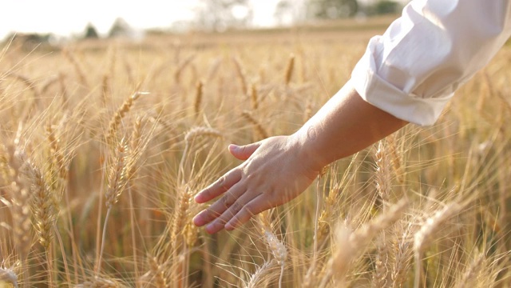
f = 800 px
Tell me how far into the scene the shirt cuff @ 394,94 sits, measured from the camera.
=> Around 1070 mm.
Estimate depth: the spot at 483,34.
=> The spot at 483,34 sits about 1033 mm away.
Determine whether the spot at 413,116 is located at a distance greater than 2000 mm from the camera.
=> No
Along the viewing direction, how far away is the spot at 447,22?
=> I'd estimate 1028 mm.
